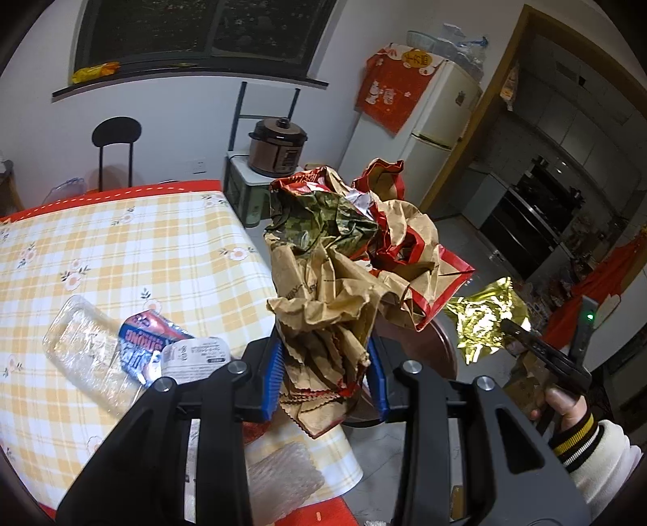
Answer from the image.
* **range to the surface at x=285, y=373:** 94 mm
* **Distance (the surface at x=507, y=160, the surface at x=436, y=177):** 2036 mm
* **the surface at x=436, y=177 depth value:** 1620 mm
